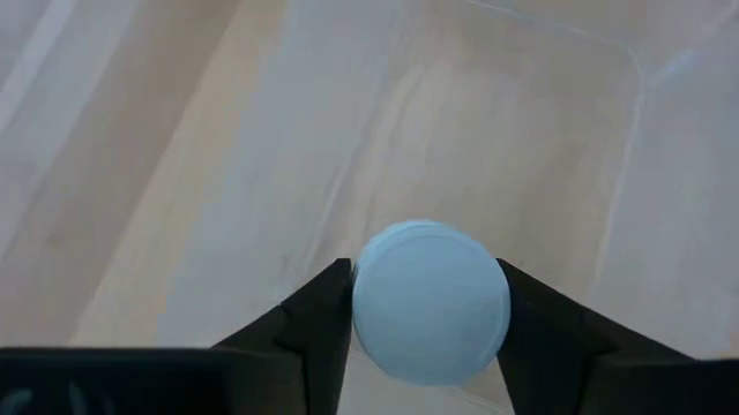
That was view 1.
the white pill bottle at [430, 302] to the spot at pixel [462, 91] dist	12.5 cm
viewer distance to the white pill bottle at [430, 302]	8.5 cm
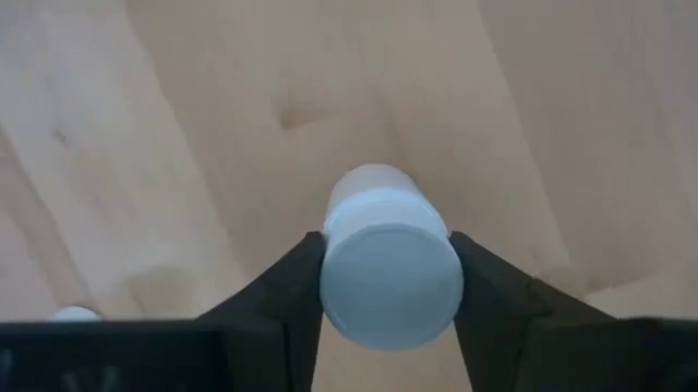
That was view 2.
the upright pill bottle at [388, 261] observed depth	8.5 cm
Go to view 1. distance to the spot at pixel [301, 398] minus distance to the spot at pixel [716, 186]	-10.5 cm
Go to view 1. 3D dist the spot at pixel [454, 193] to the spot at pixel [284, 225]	7.8 cm
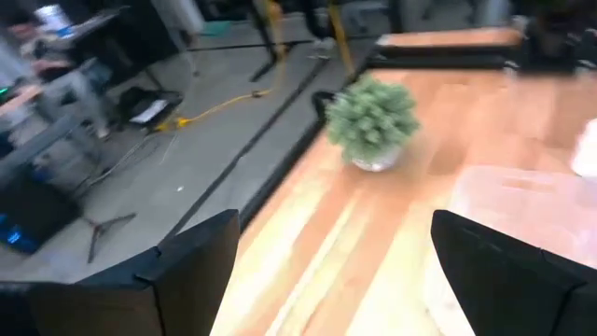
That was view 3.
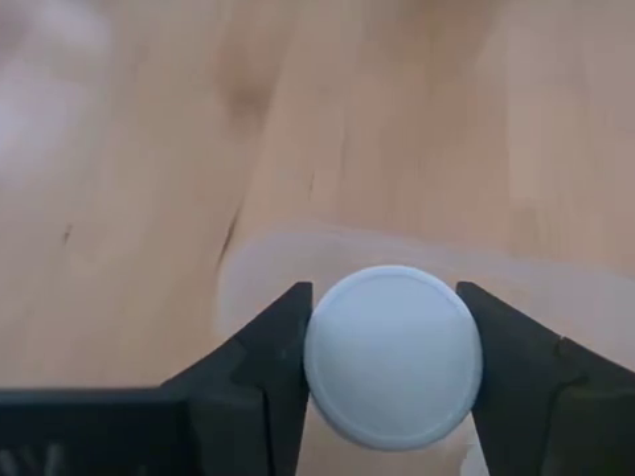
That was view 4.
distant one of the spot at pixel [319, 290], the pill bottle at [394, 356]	the spot at pixel [319, 290]
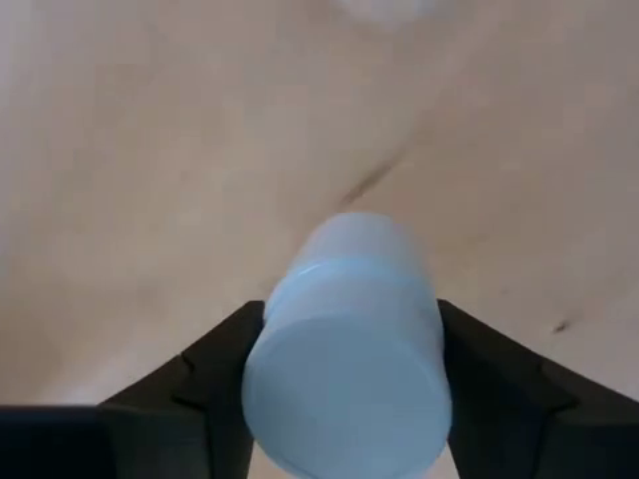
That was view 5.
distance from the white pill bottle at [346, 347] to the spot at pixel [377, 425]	1.5 cm
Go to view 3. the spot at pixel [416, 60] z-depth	72.7 cm
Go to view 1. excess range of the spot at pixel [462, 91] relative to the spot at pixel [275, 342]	11.8 cm
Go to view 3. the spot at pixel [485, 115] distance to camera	54.5 cm
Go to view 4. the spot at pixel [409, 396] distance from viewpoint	7.9 cm
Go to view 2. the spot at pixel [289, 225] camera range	17.2 cm
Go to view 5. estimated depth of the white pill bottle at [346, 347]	7.3 cm
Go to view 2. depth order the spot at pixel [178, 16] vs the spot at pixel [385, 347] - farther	the spot at pixel [178, 16]
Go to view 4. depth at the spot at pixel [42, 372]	20.7 cm
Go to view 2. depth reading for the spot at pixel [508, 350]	6.3 cm
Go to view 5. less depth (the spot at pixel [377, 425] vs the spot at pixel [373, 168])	the spot at pixel [377, 425]
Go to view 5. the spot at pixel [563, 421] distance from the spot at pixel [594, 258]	12.2 cm
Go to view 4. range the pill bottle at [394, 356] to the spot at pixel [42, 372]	19.6 cm
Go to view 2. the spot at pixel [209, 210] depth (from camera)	17.8 cm
